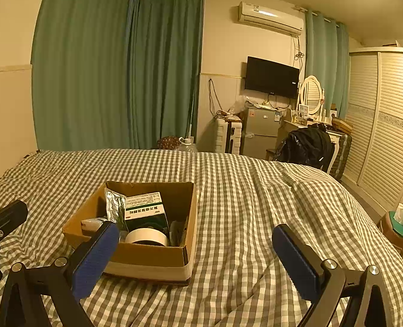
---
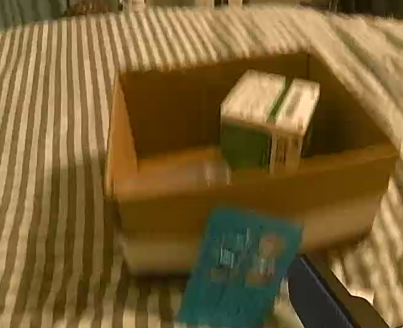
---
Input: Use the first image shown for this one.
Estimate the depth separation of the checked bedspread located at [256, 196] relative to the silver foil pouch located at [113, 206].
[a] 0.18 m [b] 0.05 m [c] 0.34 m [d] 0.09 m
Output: [a]
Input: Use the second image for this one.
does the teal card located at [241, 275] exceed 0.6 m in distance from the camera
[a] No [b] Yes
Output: [a]
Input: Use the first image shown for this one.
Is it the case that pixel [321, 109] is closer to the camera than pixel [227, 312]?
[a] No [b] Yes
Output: [a]
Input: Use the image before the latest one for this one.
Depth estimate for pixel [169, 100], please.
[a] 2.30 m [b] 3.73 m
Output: [a]
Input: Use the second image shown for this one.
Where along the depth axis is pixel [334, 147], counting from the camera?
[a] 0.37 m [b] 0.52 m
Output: [a]
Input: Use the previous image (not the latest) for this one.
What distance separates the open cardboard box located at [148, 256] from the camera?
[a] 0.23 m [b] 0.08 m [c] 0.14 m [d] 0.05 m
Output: [a]
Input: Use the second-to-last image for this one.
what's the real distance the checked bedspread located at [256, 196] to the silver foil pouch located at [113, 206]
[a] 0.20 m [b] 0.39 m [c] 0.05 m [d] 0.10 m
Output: [b]
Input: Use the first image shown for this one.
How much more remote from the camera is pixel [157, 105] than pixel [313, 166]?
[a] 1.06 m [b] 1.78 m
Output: [a]
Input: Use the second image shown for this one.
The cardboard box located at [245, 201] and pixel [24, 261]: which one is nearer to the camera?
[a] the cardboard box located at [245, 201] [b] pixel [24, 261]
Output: [a]
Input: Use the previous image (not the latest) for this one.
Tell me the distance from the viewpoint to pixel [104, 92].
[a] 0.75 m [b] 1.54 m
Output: [b]
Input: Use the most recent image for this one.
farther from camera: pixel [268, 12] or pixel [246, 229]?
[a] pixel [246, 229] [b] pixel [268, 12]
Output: [b]
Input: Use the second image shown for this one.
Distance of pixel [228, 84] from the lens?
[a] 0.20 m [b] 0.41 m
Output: [b]
